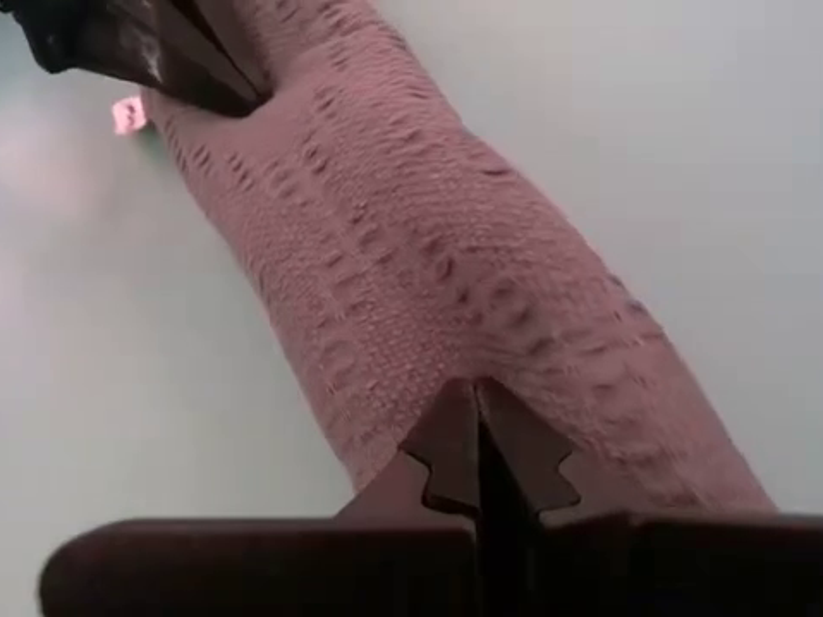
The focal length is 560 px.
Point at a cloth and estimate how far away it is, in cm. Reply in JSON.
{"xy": [432, 281], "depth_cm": 13.4}
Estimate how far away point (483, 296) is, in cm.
12.7
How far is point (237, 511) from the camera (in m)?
0.164
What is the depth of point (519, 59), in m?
0.204
